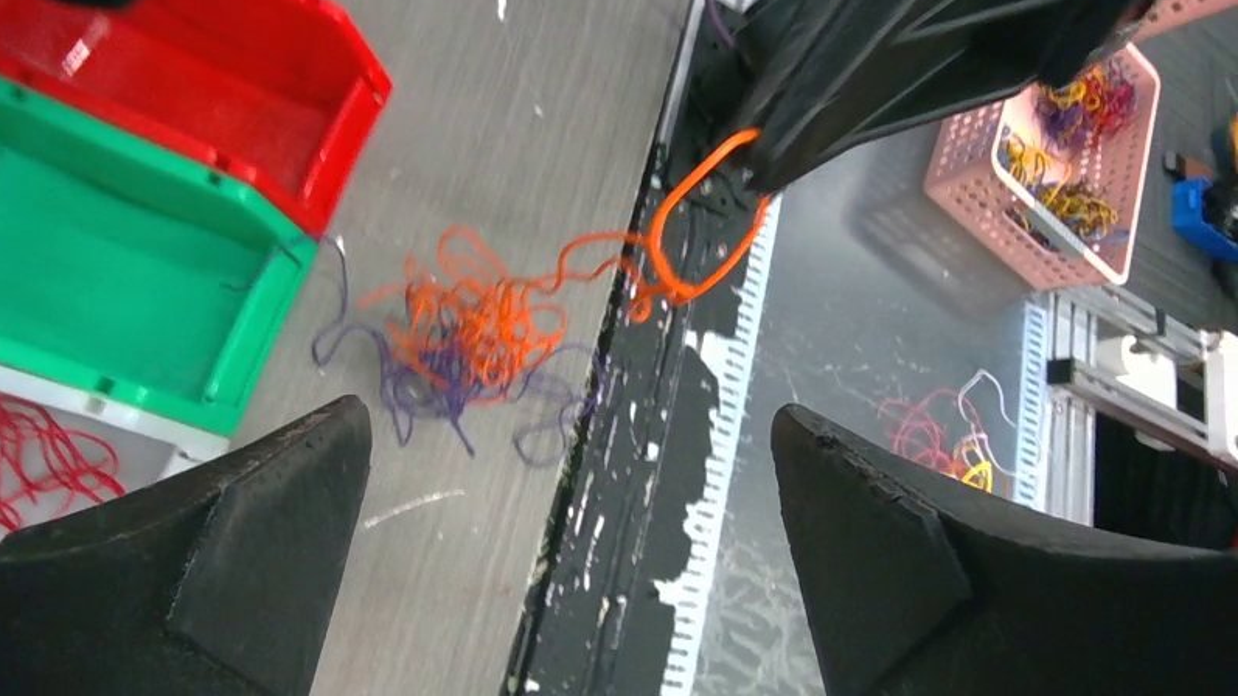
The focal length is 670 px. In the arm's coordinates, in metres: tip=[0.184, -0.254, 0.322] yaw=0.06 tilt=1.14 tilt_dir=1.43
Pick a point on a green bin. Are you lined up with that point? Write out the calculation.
Green bin: at (115, 264)
Going straight down, the gripper lands at: (385, 455)
Offset right in the picture ≈ -0.158 m
Offset up in the picture ≈ 0.104 m
Picture right, in the arm's axes = (cos(yaw), sin(yaw)) = (cos(0.06), sin(0.06)) = (0.998, 0.060)
Picture up, in the arm's axes = (-sin(yaw), cos(yaw)) = (-0.060, 0.998)
Move = offset right · picture right + offset up · picture up = -0.158 · (0.998, 0.060) + 0.104 · (-0.060, 0.998) = (-0.164, 0.094) m
Goal = tip + move = (0.184, -0.254) + (-0.164, 0.094) = (0.020, -0.160) m
Length of the move = √((-0.164)² + 0.094²) = 0.189 m
Lined up (within 0.02 m)? 0.189 ≥ 0.02, so no
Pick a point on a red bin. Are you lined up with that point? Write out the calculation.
Red bin: at (233, 70)
Going straight down, the gripper lands at: (385, 455)
Offset right in the picture ≈ -0.111 m
Offset up in the picture ≈ 0.238 m
Picture right, in the arm's axes = (cos(yaw), sin(yaw)) = (cos(0.06), sin(0.06)) = (0.998, 0.060)
Picture up, in the arm's axes = (-sin(yaw), cos(yaw)) = (-0.060, 0.998)
Move = offset right · picture right + offset up · picture up = -0.111 · (0.998, 0.060) + 0.238 · (-0.060, 0.998) = (-0.125, 0.231) m
Goal = tip + move = (0.184, -0.254) + (-0.125, 0.231) = (0.059, -0.023) m
Length of the move = √((-0.125)² + 0.231²) = 0.263 m
Lined up (within 0.02 m)? 0.263 ≥ 0.02, so no
